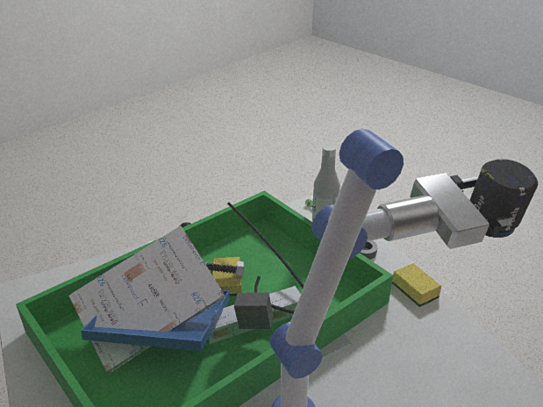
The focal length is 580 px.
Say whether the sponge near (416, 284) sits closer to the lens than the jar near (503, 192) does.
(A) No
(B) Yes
(A)
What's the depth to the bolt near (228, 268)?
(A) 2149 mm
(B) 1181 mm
(B)
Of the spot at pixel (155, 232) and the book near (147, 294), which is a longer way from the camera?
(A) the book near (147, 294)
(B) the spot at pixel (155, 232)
(B)
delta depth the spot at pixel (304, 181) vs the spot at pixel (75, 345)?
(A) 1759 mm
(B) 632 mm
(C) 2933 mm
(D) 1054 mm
(A)
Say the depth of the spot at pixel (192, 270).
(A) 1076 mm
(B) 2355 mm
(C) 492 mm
(A)
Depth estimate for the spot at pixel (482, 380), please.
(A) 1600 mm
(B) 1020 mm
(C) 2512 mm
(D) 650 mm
(B)
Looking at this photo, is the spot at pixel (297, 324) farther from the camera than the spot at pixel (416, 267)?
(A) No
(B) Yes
(A)
